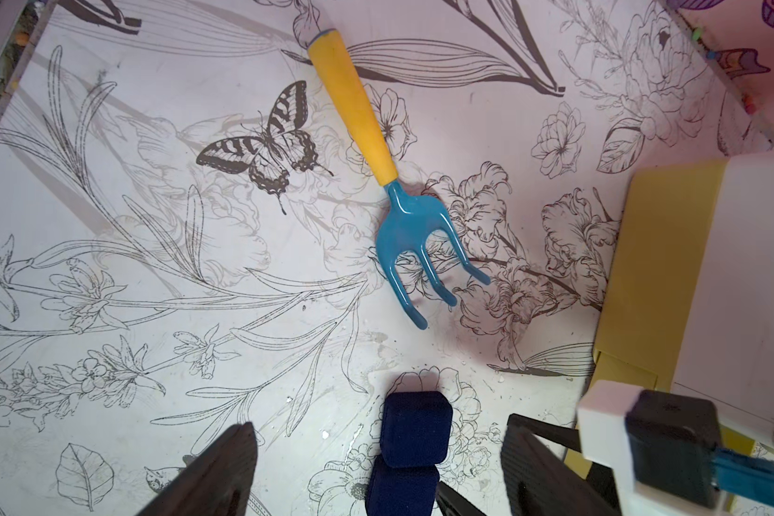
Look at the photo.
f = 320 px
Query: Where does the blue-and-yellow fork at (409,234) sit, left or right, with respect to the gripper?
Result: Pretty sure it's right.
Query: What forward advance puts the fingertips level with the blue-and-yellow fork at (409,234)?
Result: About 18.1cm, forward only.
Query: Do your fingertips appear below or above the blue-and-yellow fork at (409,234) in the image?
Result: In the image, the fingertips are below the blue-and-yellow fork at (409,234).
